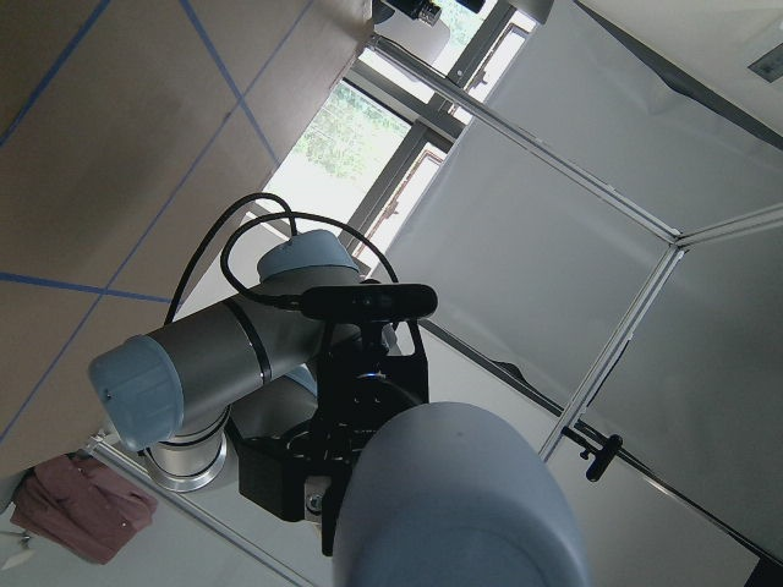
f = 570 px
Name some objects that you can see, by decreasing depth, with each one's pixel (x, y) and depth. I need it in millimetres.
1. metal frame: [613, 349]; 1520 mm
2. black clamp: [603, 455]; 1385 mm
3. metal frame: [97, 446]; 1350 mm
4. metal frame: [766, 219]; 1207 mm

